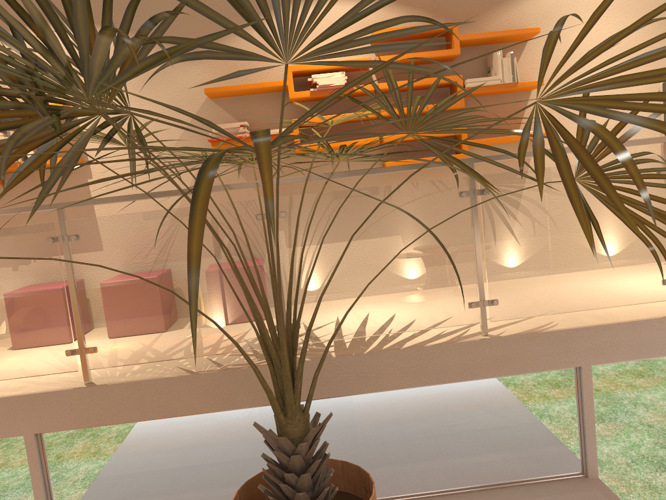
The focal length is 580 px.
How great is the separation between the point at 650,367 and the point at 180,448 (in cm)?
244

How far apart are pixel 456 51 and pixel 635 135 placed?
1529 mm

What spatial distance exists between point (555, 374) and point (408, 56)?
7.47 feet

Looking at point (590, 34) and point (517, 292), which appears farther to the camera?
point (590, 34)

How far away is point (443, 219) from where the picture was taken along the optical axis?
2.84 metres

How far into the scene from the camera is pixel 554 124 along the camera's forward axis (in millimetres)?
1434

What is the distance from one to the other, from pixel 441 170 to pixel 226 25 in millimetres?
2912

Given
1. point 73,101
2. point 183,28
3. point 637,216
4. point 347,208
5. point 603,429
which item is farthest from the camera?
point 183,28

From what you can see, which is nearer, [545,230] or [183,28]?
[545,230]

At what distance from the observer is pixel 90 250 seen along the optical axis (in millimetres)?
2770

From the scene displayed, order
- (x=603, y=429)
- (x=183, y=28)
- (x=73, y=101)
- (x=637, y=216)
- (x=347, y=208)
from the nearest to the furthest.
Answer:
(x=73, y=101)
(x=637, y=216)
(x=347, y=208)
(x=603, y=429)
(x=183, y=28)

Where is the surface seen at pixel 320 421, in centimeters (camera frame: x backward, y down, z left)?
(-291, 87, 6)

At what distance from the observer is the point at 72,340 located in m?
2.81

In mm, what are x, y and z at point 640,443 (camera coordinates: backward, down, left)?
(-3012, 1010, -1605)

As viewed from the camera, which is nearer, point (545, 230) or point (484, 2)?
point (545, 230)

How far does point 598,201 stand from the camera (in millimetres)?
2864

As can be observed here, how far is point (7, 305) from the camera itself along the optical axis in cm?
278

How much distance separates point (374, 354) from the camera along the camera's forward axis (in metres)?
2.85

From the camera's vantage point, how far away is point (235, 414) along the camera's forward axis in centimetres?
289

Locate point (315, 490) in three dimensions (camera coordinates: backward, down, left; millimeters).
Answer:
(-2240, 933, 67)

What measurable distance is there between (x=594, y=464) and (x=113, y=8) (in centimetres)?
414

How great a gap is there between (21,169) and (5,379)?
1301mm

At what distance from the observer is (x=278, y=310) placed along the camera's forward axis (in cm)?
196
